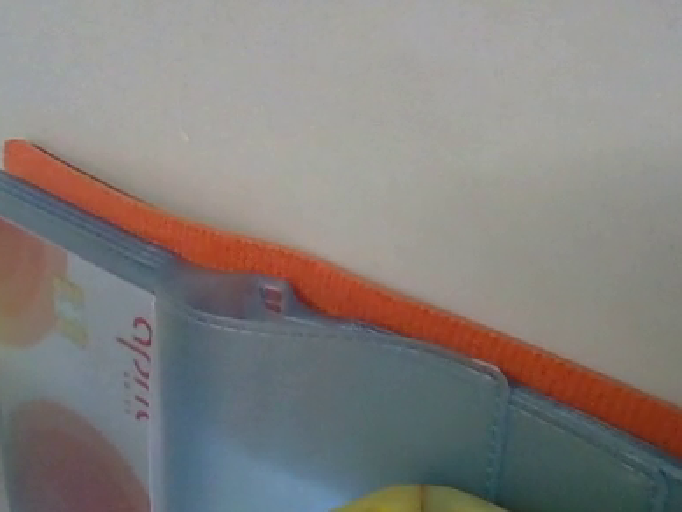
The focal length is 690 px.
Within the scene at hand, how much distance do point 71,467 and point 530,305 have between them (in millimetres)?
104

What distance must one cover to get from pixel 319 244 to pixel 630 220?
0.044 metres

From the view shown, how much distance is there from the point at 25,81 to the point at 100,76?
0.078 feet

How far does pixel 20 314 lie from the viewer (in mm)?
137

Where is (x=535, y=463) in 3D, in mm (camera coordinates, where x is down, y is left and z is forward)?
(25, -23, 81)

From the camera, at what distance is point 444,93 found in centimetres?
8.1

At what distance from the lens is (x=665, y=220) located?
0.222ft

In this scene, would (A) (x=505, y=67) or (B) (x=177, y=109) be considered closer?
(A) (x=505, y=67)

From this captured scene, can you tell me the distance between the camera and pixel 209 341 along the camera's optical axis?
0.339 feet

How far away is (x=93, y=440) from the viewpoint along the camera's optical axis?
0.132 meters

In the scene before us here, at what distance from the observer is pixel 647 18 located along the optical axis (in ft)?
0.211

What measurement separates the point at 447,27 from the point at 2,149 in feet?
0.352

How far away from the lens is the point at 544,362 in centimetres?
8.0

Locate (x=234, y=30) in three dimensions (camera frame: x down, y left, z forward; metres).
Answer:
(-0.032, 0.015, 0.099)

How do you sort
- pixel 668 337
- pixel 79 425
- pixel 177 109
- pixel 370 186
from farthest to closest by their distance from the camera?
pixel 79 425 > pixel 177 109 > pixel 370 186 > pixel 668 337

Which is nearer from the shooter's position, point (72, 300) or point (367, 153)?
point (367, 153)

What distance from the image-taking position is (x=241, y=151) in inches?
4.11
